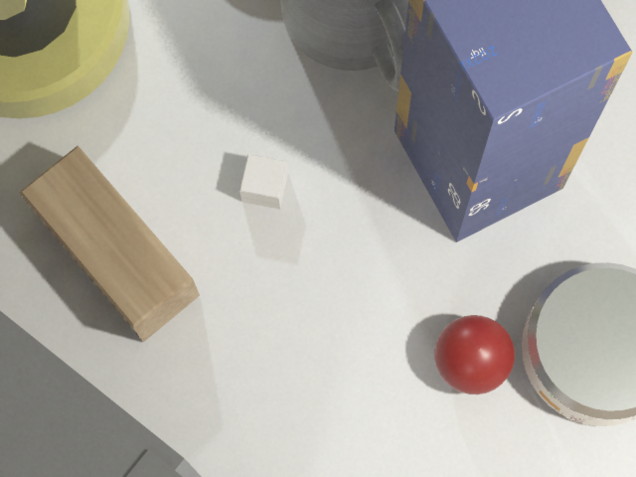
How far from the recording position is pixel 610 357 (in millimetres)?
776

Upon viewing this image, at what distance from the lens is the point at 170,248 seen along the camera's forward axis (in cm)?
83.0

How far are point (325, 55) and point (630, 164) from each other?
18.5 cm

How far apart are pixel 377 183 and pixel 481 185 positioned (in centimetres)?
12.0

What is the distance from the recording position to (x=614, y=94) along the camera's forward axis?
850 mm

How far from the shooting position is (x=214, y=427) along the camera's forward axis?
2.639 ft

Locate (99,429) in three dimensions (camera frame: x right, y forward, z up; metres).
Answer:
(-0.050, 0.338, -0.044)

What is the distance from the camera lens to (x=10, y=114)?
84.2 cm

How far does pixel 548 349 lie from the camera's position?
2.550 ft

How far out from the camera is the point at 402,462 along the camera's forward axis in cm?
79.8

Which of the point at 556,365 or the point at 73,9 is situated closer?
the point at 556,365

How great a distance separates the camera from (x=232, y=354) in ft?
2.673

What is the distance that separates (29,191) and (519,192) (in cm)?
26.4

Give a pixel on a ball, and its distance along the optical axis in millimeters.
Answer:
[474, 355], 770 millimeters

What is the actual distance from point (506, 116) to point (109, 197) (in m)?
0.253

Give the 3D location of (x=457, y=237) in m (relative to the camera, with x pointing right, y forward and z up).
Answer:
(0.078, 0.817, 0.001)

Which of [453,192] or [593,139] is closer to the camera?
[453,192]
